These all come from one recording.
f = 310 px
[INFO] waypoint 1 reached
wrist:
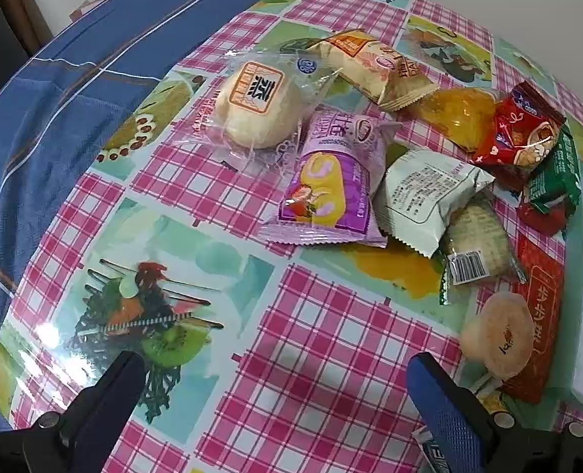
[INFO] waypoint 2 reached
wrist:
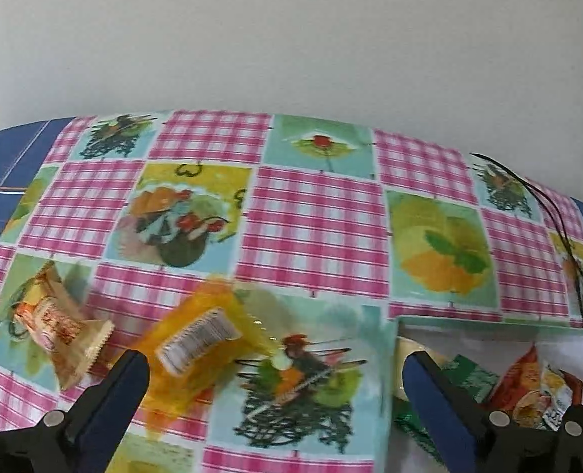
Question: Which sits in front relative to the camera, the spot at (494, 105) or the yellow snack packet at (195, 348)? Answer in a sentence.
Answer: Checking the spot at (494, 105) against the yellow snack packet at (195, 348), the one with less depth is the yellow snack packet at (195, 348).

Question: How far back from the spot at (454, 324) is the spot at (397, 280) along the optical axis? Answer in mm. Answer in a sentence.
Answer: Along the optical axis, the spot at (397, 280) lies beyond the spot at (454, 324) by 35 millimeters.

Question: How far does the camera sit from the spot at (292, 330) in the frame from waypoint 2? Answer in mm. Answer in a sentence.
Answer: The spot at (292, 330) in the frame from waypoint 2 is at a depth of 217 millimeters.

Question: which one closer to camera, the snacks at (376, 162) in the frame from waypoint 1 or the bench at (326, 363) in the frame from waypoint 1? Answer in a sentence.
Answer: Depth-wise, of the snacks at (376, 162) in the frame from waypoint 1 and the bench at (326, 363) in the frame from waypoint 1, the nearer is the bench.

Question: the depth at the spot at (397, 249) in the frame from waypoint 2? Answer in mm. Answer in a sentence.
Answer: The estimated depth of the spot at (397, 249) in the frame from waypoint 2 from the camera is 258 millimeters.

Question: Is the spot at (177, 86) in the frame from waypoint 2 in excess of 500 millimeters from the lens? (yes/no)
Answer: no

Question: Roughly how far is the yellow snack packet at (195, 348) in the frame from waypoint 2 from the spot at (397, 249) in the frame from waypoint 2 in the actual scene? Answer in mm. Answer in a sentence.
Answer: A straight line from the yellow snack packet at (195, 348) in the frame from waypoint 2 to the spot at (397, 249) in the frame from waypoint 2 would be 185 millimeters long.

